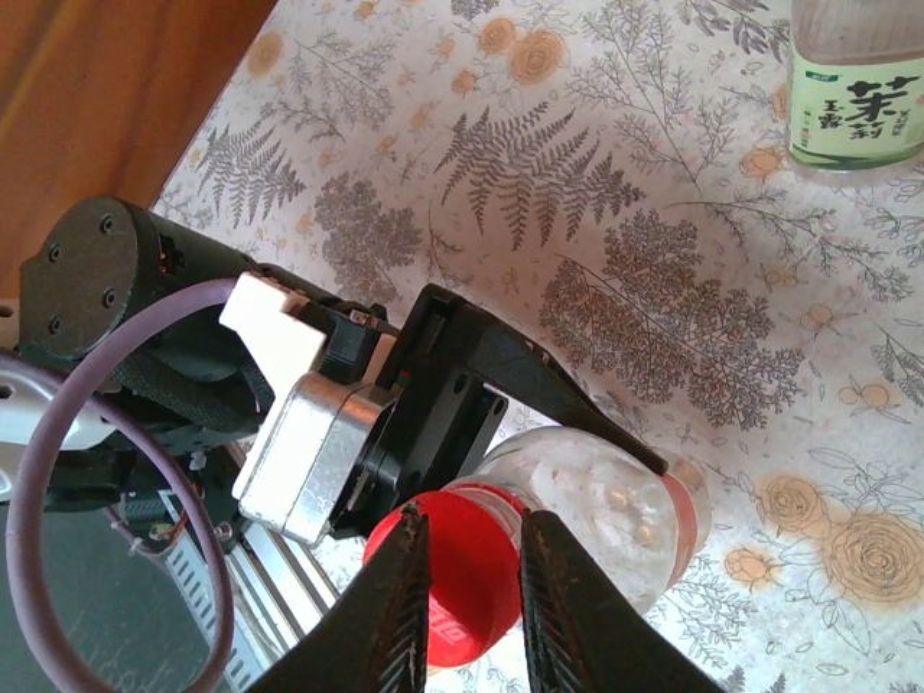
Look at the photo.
Operator: Turn this photo 90° to the right: does the red cap at (472, 555) end up above or below the tall bottle at (858, 49)?
Robot: Above.
Operator: If you nudge a selection box from the shorter bottle at (640, 520) to the tall bottle at (858, 49) on this image using arrow keys, do you press left or right?
Robot: Right.
Operator: Would a camera move just long enough to touch the red cap at (472, 555) be too short to touch the tall bottle at (858, 49)?
Robot: Yes.
Operator: In the camera's view, should the gripper head left or right to get from the shorter bottle at (640, 520) to the red cap at (472, 555)?
Robot: Left.
Operator: In a nearest-first ordering of the red cap at (472, 555) and the tall bottle at (858, 49) by distance from the camera, would placing the tall bottle at (858, 49) first be wrong or correct?
Robot: Wrong.
Operator: Turn the image a quarter turn anticlockwise: which of the shorter bottle at (640, 520) or the tall bottle at (858, 49) is then nearer the left-hand edge?
Robot: The tall bottle.
